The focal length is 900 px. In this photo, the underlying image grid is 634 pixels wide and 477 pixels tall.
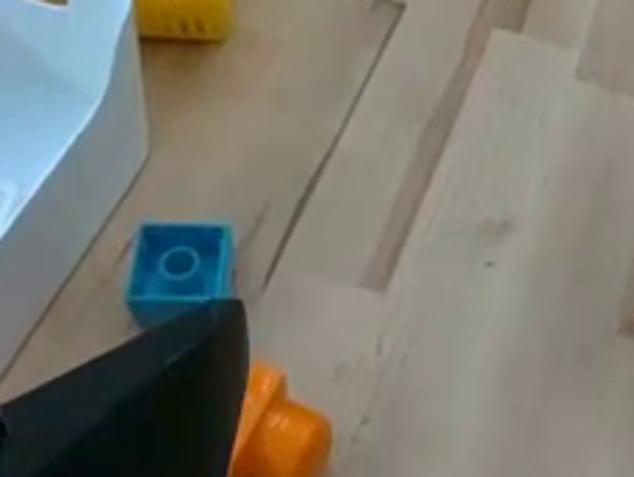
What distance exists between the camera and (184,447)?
0.309 feet

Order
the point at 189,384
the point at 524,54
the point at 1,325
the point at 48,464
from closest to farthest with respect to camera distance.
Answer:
1. the point at 48,464
2. the point at 189,384
3. the point at 1,325
4. the point at 524,54

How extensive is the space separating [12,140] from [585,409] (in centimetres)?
24.9

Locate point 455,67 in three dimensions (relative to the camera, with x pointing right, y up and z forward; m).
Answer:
(0.064, 0.078, 0.404)

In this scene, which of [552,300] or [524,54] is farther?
[524,54]

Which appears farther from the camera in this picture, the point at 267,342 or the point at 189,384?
the point at 267,342

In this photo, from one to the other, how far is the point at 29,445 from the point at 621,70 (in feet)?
1.23

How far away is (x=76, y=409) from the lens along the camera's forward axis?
0.08 m

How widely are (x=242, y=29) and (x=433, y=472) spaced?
22.5 cm

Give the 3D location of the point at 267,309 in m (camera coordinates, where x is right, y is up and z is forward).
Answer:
(-0.017, -0.026, 0.342)

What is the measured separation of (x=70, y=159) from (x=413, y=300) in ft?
0.43

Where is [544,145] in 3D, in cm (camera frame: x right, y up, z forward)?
(9.8, 4.0, 37.7)

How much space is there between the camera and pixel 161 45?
419 millimetres

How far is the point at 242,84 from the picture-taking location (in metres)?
0.40

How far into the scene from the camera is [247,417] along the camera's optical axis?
0.29 m

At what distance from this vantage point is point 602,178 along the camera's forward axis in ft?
1.20

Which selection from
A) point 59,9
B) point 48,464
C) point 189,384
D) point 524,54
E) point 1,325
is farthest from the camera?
point 524,54

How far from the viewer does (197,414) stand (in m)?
0.10

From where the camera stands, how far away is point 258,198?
37.0 centimetres

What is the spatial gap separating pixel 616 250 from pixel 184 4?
0.688 ft

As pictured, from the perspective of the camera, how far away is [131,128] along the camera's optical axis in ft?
1.17

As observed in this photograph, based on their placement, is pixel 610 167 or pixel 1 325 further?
pixel 610 167

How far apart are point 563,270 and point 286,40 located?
0.554 feet
